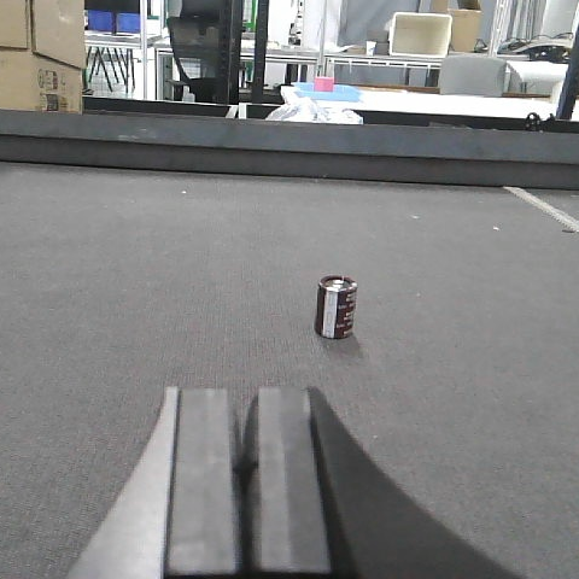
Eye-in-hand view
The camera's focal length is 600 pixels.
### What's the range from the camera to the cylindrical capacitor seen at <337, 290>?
Maybe 44.5 centimeters.

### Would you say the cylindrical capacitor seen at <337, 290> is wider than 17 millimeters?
Yes

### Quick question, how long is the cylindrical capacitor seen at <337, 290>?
Looks like 4.8 centimeters.

